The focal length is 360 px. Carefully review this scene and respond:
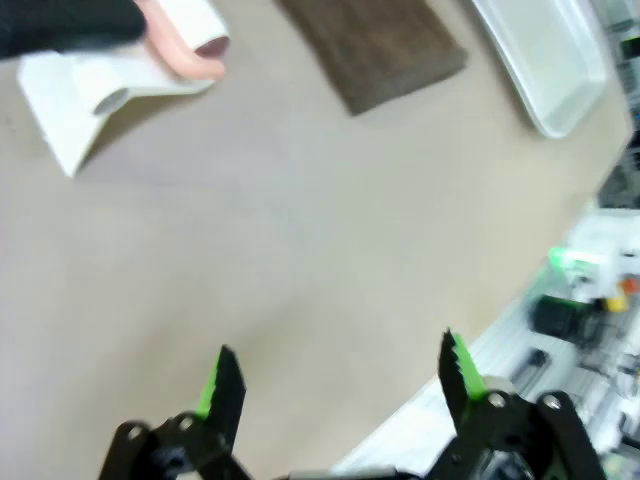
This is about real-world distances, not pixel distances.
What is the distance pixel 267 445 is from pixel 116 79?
303mm

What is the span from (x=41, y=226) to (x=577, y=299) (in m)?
0.89

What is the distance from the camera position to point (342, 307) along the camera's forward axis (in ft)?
1.01

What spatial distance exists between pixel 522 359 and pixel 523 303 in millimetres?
119

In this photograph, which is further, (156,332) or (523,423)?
(156,332)

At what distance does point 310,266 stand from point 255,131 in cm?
11.7

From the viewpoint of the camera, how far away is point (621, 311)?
0.74 metres

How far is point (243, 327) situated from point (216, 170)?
0.12 metres

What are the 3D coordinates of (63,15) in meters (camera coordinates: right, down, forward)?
(-0.108, -0.100, 0.094)

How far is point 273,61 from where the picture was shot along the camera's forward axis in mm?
263

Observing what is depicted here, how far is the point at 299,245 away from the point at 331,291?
49mm

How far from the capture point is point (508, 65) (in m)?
0.34

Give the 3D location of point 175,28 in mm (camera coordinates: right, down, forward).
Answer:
(-92, -140, 174)

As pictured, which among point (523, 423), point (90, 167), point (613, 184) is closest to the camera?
point (523, 423)

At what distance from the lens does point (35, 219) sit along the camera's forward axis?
205mm

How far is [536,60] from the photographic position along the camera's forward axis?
39.0cm

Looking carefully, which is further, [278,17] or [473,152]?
[473,152]

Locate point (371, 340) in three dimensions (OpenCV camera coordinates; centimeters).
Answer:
(4.1, 7.5, 32.5)

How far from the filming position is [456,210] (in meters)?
0.35

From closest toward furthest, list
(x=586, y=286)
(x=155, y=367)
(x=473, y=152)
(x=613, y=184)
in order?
(x=155, y=367) < (x=473, y=152) < (x=586, y=286) < (x=613, y=184)

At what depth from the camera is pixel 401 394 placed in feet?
1.14

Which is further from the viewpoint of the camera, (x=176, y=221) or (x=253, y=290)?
(x=253, y=290)

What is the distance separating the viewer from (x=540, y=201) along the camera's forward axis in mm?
408
